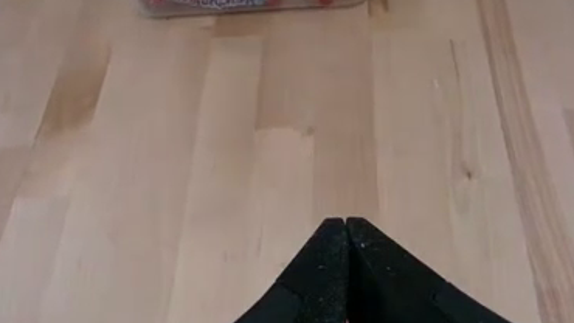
1. Looking at this photo, what's the depth of the surface at (553, 115) (millimeters)?
373
2. Tell me how far into the scene the surface at (365, 3) sits, measured from the camera. [millimeters]
454
3. what depth is the surface at (331, 132) at
[millimeters]
391
